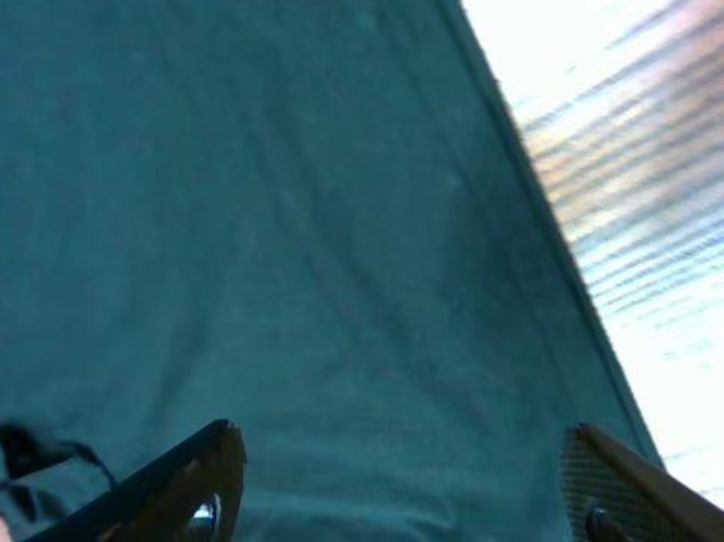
Determine the axial distance between the fingertips and the cloth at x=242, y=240. (in centimetres) Roughly is fine.
Answer: 13
Looking at the image, how far left or right of the fingertips is the cloth? (in centimetres) Roughly is fine. Positive means right.
Answer: -7
